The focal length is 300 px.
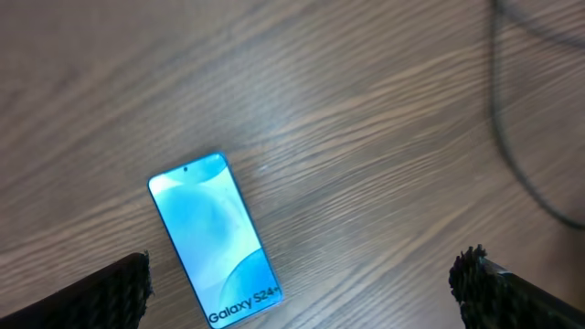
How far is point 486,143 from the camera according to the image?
1.089 ft

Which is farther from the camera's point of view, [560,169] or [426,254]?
[560,169]

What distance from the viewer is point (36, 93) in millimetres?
259

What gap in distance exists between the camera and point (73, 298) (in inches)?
2.58

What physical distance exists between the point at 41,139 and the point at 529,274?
0.53m

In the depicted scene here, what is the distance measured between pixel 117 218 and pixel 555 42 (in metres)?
0.51

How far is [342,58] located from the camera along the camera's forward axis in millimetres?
304

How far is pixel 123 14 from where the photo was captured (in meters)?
0.27

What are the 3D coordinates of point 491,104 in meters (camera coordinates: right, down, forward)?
(0.223, -0.068, 0.332)

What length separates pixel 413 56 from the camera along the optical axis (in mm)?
316

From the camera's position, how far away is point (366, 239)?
1.016 feet

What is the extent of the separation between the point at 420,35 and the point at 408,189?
0.17 m

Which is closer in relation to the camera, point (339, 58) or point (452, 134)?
point (339, 58)

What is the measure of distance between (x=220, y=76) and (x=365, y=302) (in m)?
0.27

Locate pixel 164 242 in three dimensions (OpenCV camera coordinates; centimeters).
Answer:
(-12.1, 7.2, 27.6)

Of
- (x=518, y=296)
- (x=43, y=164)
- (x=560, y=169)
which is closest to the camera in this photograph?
(x=518, y=296)

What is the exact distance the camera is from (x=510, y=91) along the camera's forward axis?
0.34m

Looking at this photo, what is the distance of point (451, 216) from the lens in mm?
326

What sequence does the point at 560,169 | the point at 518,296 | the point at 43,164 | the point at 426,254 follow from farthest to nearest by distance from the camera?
the point at 560,169 > the point at 426,254 > the point at 43,164 > the point at 518,296

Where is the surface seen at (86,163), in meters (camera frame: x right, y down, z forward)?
(-0.187, -0.002, 0.265)

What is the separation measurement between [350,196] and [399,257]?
8.6cm

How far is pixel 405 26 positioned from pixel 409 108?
0.09 metres

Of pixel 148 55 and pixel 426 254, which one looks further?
pixel 426 254
